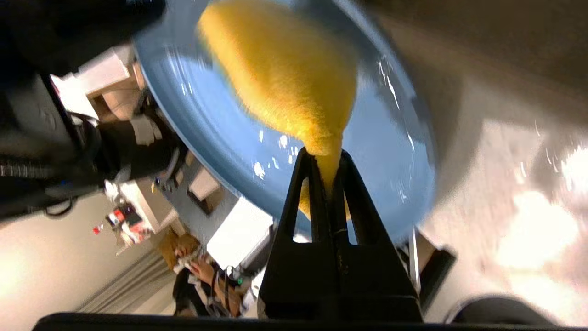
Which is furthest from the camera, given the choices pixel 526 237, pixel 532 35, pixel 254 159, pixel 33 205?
pixel 33 205

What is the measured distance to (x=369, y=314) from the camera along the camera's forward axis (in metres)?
0.07

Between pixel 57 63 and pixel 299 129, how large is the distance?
0.427 feet

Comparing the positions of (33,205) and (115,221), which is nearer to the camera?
(33,205)

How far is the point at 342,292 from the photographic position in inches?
2.81

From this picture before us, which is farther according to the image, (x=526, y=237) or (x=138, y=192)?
(x=138, y=192)

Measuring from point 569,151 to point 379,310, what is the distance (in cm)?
8.9

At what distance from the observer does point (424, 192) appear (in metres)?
0.14

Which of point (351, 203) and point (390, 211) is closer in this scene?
point (351, 203)

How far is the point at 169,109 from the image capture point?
21.1cm

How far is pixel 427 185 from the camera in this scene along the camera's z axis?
139 millimetres

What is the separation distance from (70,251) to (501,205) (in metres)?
3.86

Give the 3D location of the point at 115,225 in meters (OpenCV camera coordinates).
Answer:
(-0.897, 0.299, 1.476)

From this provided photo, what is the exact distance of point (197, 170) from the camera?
411mm

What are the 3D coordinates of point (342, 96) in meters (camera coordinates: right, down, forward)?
(0.017, -0.024, 0.104)

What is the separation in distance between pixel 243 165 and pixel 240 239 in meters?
0.19

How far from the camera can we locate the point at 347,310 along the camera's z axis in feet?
0.22

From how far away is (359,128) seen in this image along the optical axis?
0.15m

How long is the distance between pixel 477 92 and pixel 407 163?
0.155ft

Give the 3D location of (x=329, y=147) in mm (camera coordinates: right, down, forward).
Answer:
(12, -6, 104)

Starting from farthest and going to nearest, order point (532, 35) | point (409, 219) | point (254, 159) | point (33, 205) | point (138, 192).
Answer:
point (138, 192) > point (33, 205) > point (254, 159) > point (409, 219) > point (532, 35)

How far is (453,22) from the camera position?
0.351 ft
